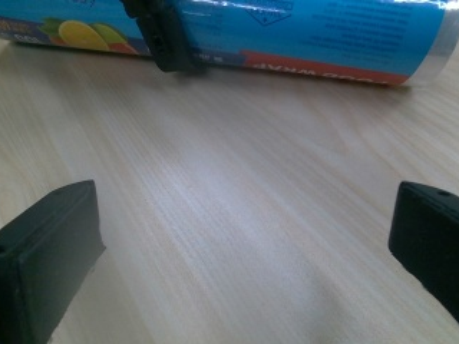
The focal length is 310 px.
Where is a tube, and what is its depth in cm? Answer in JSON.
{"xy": [314, 32], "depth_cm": 16.9}
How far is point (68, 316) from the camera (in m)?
0.13
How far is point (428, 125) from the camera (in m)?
0.18
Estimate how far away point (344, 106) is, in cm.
19.1
